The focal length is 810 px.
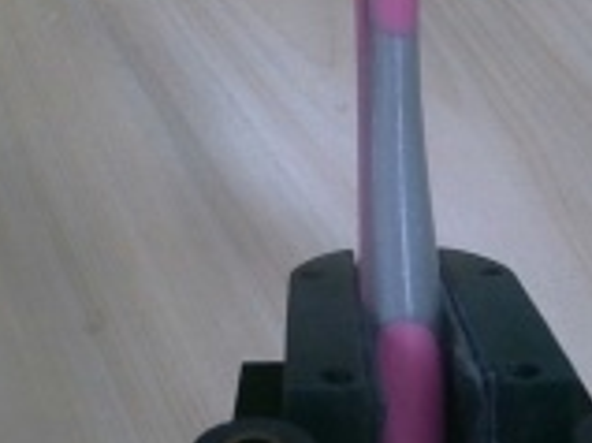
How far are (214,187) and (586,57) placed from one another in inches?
4.20

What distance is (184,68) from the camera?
0.232m

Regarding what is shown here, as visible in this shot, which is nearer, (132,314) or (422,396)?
(422,396)

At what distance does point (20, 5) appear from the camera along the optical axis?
0.249 meters

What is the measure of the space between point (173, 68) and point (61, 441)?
0.350 feet

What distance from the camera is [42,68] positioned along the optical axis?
0.237m

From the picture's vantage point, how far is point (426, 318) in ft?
0.254

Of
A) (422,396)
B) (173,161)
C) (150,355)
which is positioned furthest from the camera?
(173,161)

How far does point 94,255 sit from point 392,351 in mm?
144

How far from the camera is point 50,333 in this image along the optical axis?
0.647 feet

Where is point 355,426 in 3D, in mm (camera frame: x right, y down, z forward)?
(5, 17, 67)

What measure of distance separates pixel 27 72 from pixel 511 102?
0.136m

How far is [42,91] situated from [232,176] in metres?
0.063

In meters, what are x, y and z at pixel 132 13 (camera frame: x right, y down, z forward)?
(-0.048, -0.061, 0.244)

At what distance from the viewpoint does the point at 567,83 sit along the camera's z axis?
21.7 centimetres

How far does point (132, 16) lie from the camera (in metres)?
0.243

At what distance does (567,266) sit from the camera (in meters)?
0.192

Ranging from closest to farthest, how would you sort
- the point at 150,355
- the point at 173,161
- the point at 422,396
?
the point at 422,396, the point at 150,355, the point at 173,161

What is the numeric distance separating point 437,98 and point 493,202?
3.5cm

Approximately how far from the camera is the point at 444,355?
77 millimetres

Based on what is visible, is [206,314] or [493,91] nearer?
[206,314]

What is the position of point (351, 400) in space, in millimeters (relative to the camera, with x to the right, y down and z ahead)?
(5, 15, 67)

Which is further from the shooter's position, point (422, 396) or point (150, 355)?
point (150, 355)
